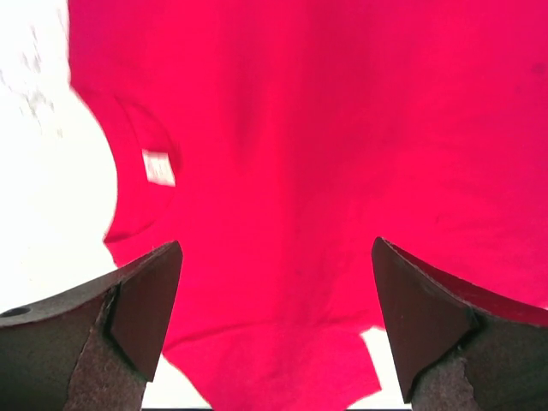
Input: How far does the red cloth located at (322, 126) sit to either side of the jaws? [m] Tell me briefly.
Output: 0.043 m to the right, more or less.
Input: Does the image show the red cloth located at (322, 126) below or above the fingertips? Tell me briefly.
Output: The red cloth located at (322, 126) appears above the fingertips in the image.
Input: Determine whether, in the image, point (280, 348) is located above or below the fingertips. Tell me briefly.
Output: Point (280, 348) appears below the fingertips in the image.
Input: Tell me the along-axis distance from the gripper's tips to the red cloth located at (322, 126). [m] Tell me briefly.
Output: Still 0.178 m.
